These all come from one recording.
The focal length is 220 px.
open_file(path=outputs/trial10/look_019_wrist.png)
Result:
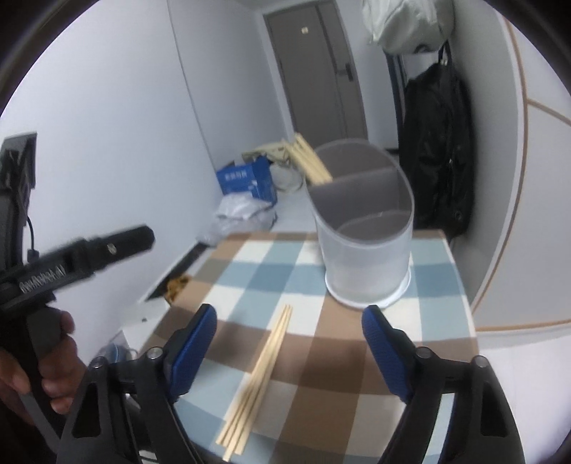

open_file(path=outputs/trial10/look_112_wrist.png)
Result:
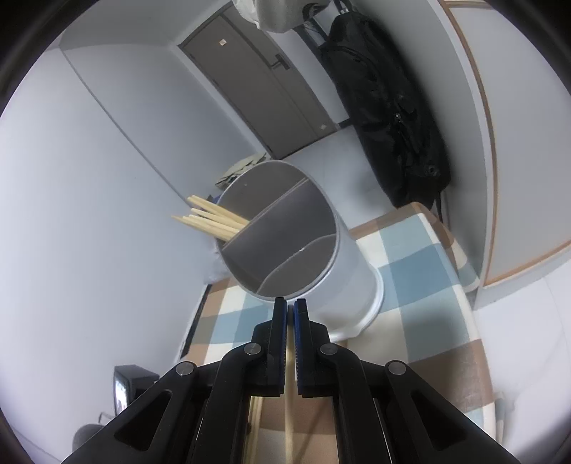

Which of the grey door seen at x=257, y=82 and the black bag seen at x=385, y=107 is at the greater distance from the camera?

The grey door

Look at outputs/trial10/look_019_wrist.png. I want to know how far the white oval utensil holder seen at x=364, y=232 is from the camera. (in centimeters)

21 cm

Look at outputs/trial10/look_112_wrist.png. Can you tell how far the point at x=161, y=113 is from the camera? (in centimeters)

130 cm

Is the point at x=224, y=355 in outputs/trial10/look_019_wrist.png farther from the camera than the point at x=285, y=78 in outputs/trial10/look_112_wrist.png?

No

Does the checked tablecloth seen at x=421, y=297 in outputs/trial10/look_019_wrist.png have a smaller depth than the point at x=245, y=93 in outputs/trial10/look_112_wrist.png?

Yes

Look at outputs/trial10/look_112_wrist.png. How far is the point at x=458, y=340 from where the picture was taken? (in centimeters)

14 cm

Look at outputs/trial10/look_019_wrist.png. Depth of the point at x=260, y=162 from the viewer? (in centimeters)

137 cm

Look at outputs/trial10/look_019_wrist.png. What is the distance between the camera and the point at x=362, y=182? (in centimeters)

23 cm

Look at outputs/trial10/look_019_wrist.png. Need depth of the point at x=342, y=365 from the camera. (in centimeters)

20 cm

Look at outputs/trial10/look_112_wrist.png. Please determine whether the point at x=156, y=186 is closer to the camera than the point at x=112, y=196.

No

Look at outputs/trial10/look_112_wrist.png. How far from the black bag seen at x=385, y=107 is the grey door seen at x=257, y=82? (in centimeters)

229 cm

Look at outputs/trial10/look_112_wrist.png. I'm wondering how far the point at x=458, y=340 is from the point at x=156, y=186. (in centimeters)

150 cm

